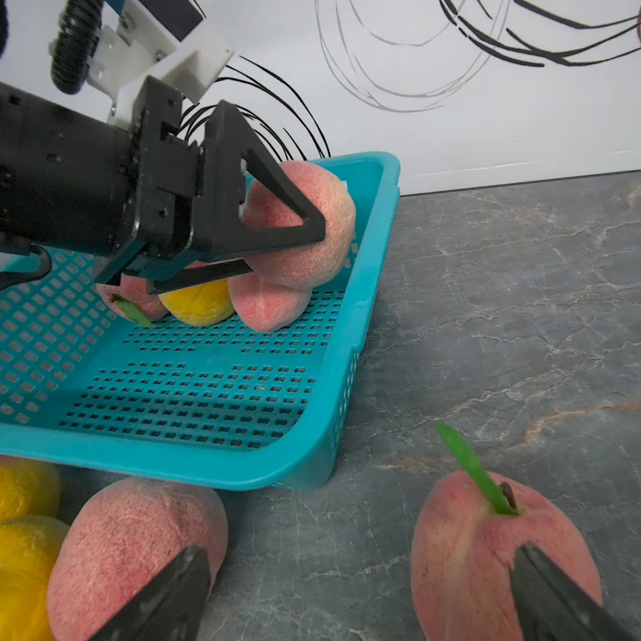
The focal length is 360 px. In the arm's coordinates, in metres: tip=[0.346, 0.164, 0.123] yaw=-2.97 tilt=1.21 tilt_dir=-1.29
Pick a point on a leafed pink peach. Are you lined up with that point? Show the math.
Leafed pink peach: pixel (469, 554)
Where the gripper would land if lowered vertically: (410, 576)
Gap right in the image ≈ 0.026 m
Gap up in the image ≈ 0.003 m
Image right, in the arm's axes = (cos(yaw), sin(yaw)) = (cos(-2.97), sin(-2.97)) = (-0.985, -0.171)
Image up, in the arm's axes = (-sin(yaw), cos(yaw)) = (0.171, -0.985)
Move = gap right * image right + gap up * image up = 0.026 * (-0.985, -0.171) + 0.003 * (0.171, -0.985) = (-0.025, -0.007) m
Goal = tip + move = (0.346, 0.164) + (-0.025, -0.007) = (0.321, 0.157) m
Distance to move = sqrt((-0.025)^2 + (-0.007)^2) = 0.026 m
Lined up (within 0.02 m)? 0.026 >= 0.02, so no
